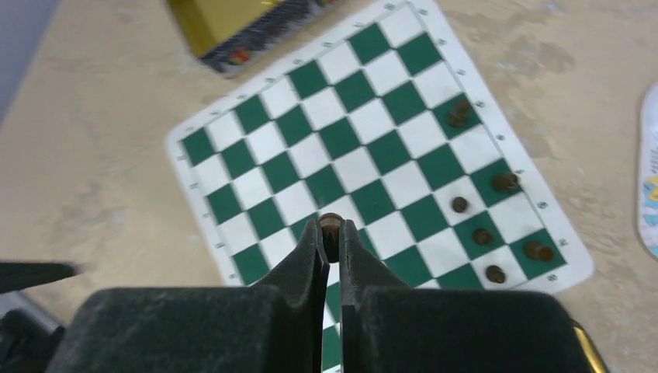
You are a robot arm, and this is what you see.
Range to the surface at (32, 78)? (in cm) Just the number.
44.7
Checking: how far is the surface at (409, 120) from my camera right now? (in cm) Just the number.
33.8
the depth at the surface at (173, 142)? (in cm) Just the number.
39.4
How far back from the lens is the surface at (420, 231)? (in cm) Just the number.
32.9
